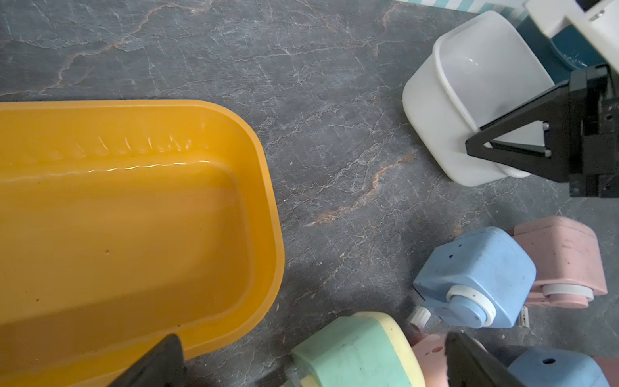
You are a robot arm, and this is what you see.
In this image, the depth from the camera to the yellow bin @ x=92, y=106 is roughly seven inches.
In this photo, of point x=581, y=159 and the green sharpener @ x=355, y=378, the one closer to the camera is the green sharpener @ x=355, y=378.
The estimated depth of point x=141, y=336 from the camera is eight inches.
